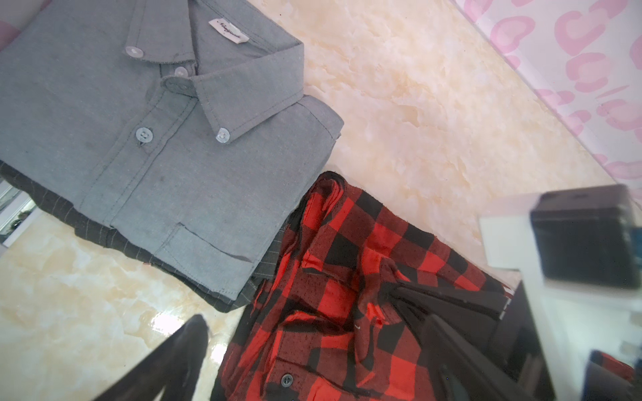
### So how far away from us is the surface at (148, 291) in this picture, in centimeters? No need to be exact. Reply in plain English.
From the viewpoint of this photo, the surface at (148, 291) is 22 centimetres away.

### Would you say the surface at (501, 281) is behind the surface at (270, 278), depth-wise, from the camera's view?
Yes.

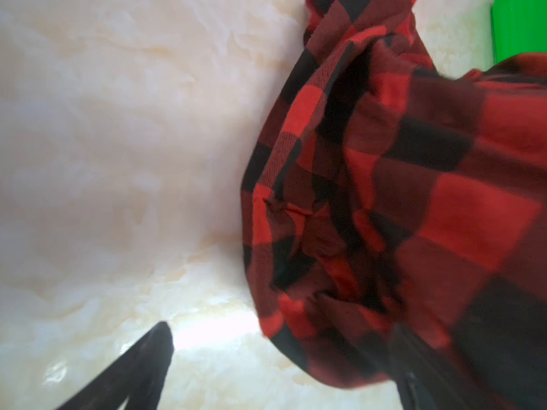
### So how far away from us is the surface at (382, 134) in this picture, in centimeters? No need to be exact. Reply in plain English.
From the viewpoint of this photo, the surface at (382, 134) is 15 centimetres away.

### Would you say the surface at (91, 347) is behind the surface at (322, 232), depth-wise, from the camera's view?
No.

